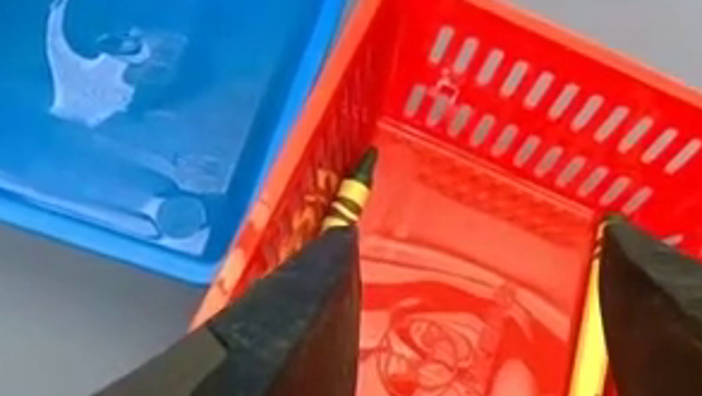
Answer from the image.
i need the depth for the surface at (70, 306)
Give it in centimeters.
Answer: 20.6 centimeters
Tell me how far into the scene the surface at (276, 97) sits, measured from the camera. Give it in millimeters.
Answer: 224 millimeters
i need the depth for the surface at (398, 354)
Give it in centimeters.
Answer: 21.2 centimeters
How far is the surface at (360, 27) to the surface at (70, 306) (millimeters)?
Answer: 102 millimeters
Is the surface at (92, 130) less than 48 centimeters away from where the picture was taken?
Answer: yep
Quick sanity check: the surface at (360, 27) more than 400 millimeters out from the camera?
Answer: nope
